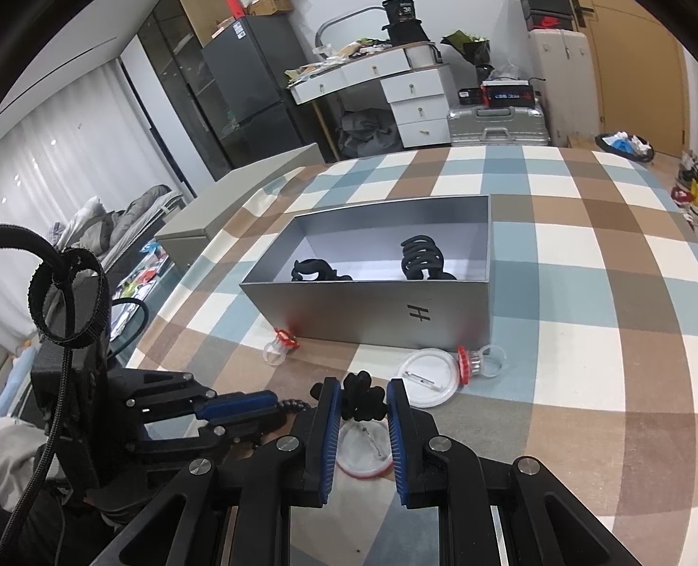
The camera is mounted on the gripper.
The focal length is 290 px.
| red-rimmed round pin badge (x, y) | (364,451) |
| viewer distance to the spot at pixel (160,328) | 35.9 centimeters |
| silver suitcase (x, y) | (496,123) |
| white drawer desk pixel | (404,92) |
